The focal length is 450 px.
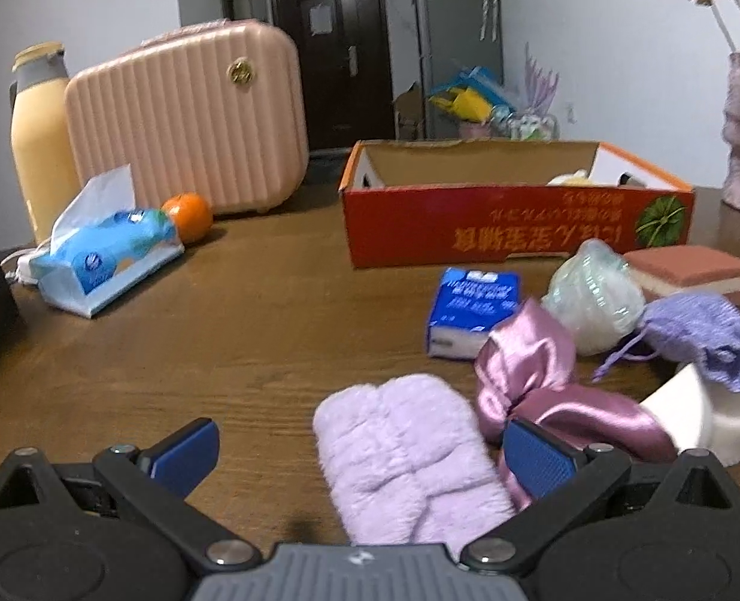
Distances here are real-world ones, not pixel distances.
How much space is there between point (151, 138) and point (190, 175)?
0.226 feet

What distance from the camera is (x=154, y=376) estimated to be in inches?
10.57

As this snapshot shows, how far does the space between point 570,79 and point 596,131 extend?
34.0cm

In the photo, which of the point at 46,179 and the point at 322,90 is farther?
the point at 322,90

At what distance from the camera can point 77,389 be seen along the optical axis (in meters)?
0.26

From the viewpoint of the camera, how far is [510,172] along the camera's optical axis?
54.4 centimetres

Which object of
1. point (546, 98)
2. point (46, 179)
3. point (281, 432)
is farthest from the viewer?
point (546, 98)

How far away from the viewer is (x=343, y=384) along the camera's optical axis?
0.25 meters

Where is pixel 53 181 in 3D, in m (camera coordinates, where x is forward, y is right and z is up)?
(0.507, -0.450, 0.173)

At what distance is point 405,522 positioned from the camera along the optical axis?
0.12 meters

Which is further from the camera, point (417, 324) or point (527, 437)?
point (417, 324)

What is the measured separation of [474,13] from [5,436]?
313.8 cm

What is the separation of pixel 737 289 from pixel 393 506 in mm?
309

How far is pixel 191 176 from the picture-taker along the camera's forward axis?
1.629 ft

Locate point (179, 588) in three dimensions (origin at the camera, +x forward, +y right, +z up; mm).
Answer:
(47, -26, -39)

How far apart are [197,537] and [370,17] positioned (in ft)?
16.05

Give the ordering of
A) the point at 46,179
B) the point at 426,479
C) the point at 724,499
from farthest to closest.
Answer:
1. the point at 46,179
2. the point at 426,479
3. the point at 724,499

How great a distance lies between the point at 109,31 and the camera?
2.10 meters

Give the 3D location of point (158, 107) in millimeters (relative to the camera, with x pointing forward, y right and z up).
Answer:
(452, -247, 229)

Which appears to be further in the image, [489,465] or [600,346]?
[600,346]

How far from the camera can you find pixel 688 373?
0.16 metres

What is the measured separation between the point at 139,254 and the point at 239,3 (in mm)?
4035

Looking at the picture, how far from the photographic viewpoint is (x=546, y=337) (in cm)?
18.6
